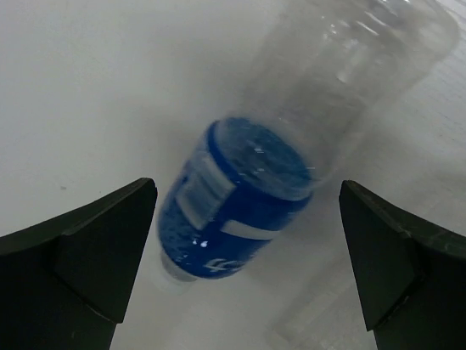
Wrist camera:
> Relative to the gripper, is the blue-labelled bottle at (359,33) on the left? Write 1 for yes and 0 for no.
0
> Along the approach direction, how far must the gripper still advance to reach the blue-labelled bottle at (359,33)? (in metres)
0.073 metres
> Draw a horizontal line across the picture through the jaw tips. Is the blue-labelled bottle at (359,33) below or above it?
above
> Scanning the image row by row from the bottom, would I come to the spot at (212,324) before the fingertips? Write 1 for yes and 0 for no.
1
